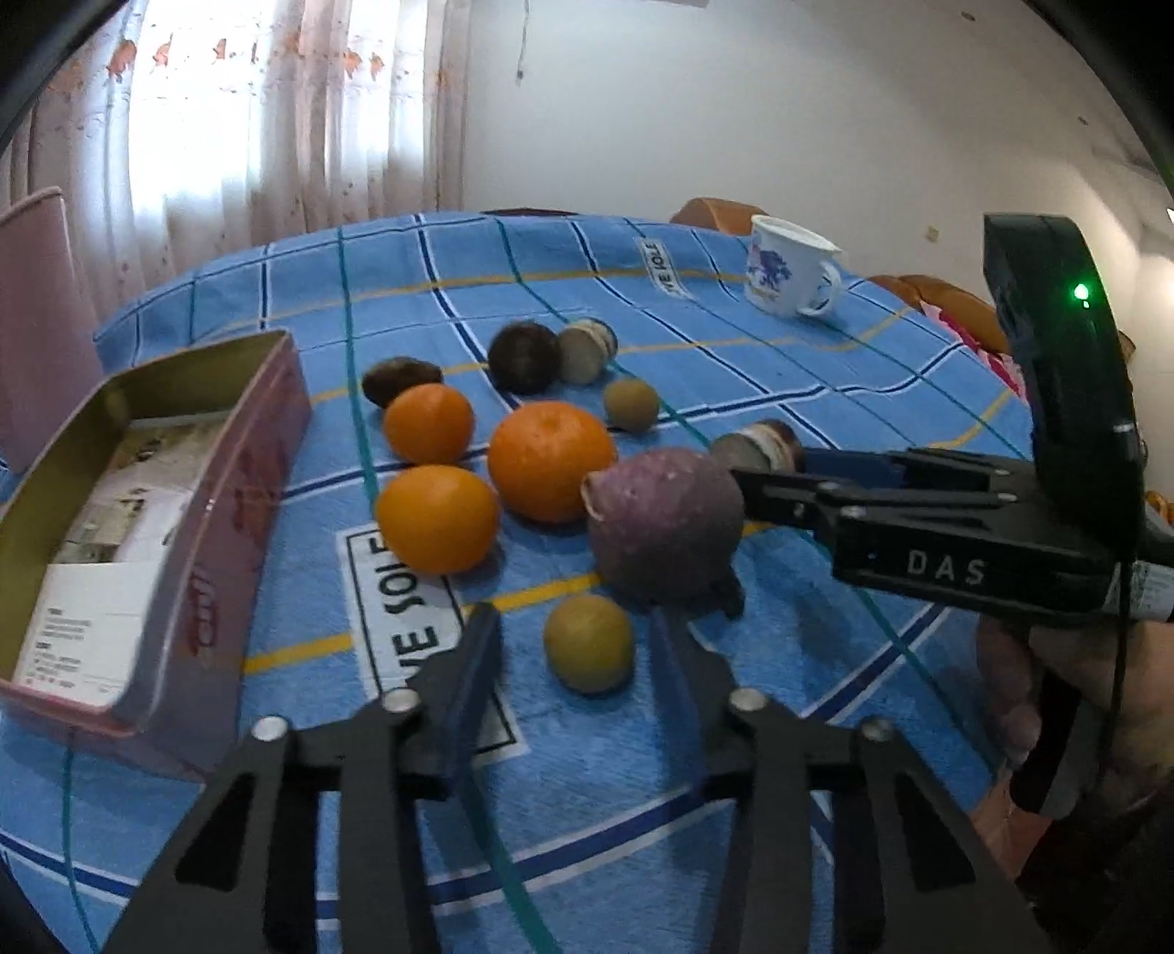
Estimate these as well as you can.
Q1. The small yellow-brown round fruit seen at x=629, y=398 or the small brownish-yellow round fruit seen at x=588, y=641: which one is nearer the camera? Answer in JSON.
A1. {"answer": "small brownish-yellow round fruit"}

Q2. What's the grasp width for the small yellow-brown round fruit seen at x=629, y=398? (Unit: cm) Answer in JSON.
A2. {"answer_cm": 2.7}

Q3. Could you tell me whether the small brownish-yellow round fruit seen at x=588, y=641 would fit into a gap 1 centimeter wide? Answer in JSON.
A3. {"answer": false}

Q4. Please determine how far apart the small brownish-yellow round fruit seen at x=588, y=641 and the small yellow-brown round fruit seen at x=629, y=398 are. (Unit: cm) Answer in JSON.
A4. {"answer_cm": 13.0}

